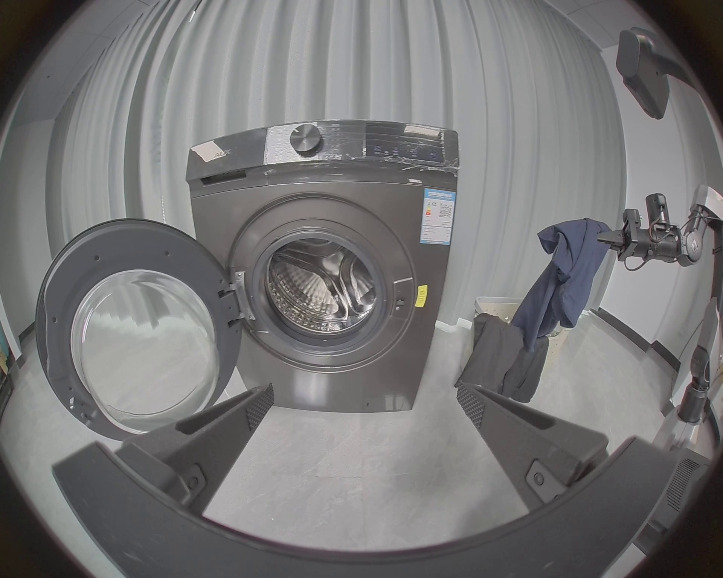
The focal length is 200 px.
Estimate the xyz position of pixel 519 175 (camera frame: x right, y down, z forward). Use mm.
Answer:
(843, -603, 783)

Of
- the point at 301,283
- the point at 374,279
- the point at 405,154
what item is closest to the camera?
the point at 405,154

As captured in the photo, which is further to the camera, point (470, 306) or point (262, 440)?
point (470, 306)

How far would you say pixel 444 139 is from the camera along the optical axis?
11.73 inches

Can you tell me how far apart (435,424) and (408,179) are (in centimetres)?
74.1

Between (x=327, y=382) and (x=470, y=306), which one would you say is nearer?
(x=327, y=382)

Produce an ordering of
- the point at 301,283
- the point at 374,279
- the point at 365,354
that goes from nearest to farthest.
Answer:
the point at 374,279, the point at 365,354, the point at 301,283

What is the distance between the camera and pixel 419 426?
572 millimetres

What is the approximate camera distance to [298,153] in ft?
0.991

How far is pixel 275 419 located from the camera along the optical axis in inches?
22.55

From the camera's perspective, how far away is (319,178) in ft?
1.077

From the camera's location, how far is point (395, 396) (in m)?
0.578

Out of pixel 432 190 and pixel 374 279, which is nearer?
pixel 432 190

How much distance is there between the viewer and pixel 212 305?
35.2cm

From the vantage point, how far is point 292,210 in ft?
1.197

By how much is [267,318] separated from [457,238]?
37.08 inches

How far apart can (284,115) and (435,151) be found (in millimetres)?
773

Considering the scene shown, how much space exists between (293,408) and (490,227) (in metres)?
1.244

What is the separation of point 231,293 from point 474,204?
3.435 ft

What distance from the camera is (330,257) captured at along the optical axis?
689 millimetres

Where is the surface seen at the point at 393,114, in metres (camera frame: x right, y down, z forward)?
(0.132, -0.740, 0.655)

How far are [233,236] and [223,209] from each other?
62mm

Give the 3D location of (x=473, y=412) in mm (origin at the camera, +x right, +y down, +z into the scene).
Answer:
(56, 62, 80)
